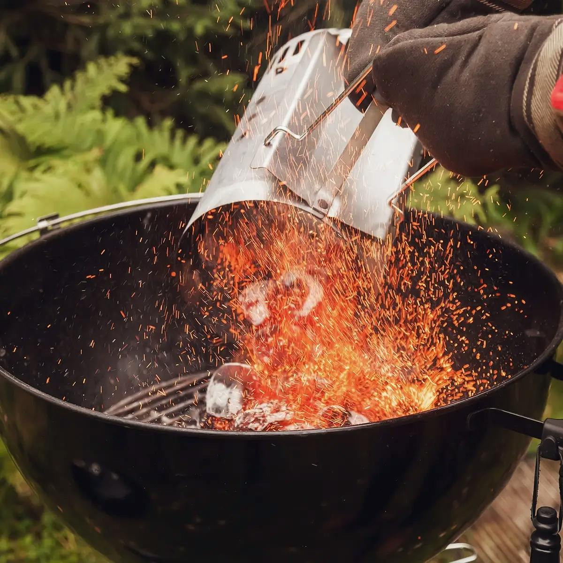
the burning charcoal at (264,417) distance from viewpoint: 1.048 m.
